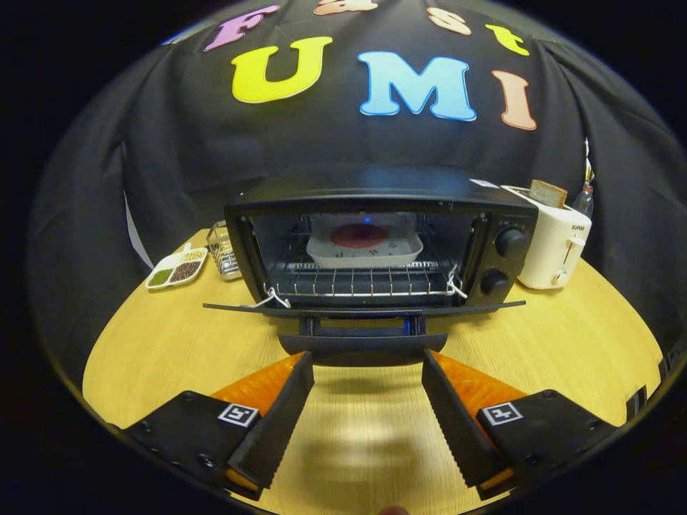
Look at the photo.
Operator: Determine whether pixel <180, 219> is positioned at a distance of less than 980 millimeters from the camera. Return a boolean.
Robot: true
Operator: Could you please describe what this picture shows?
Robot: A two-fingered gripper with orange and black parts faces an open black oven holding a white dish, on a wooden table with a white appliance and a divided dish nearby, in front of a black curtain with colorful letters.
Operator: Could you tell me how far apart the door handle at pixel <363, 345> and pixel <180, 219> really are, in mm?
Robot: 896 millimeters
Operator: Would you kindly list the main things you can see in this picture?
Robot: Oven, toaster, white dishes, wire basket, colorful letters, table, gripper
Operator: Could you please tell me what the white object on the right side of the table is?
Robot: A toaster
Operator: Of the two, pixel <240, 173> and the door handle at pixel <363, 345>, which is closest to the camera?
Robot: the door handle at pixel <363, 345>
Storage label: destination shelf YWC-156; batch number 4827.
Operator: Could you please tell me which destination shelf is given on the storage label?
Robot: The destination shelf is YWC-156.
Operator: Find the depth of pixel <225, 209>. Use mm.
Robot: 189 millimeters
